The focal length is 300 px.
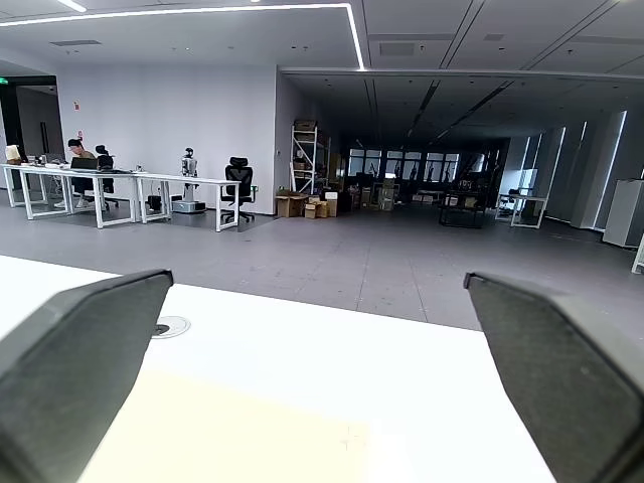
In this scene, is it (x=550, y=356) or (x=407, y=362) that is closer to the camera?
(x=550, y=356)

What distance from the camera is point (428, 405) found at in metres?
0.283

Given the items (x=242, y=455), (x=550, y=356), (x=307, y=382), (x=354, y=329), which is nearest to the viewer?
(x=550, y=356)

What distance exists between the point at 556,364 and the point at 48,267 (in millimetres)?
758

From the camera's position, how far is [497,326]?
0.264 ft

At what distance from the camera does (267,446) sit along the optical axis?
0.762 ft

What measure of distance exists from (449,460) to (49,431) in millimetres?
256

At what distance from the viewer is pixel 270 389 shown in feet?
0.956

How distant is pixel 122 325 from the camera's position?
0.240 ft

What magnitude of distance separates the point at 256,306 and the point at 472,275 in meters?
0.397

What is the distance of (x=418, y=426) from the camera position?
259 mm

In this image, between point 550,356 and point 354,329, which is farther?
point 354,329

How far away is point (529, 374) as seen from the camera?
0.223ft

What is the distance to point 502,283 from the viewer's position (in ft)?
0.257

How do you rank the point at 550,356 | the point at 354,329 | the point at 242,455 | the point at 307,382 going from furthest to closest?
the point at 354,329
the point at 307,382
the point at 242,455
the point at 550,356

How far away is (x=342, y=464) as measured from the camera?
0.221 meters

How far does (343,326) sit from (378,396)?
0.133 meters

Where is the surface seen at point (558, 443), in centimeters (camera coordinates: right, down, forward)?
(4.7, 3.6, 6.0)

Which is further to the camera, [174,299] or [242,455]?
[174,299]

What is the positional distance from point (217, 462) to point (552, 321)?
0.237m

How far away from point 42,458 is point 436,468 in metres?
0.244

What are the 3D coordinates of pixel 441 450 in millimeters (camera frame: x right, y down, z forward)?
(93, 148, 237)

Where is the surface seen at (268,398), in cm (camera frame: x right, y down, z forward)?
(-4.8, 12.7, 27.9)
